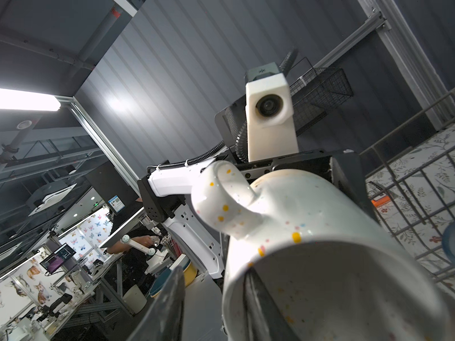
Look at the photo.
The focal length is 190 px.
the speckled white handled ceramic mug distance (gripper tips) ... 5 cm
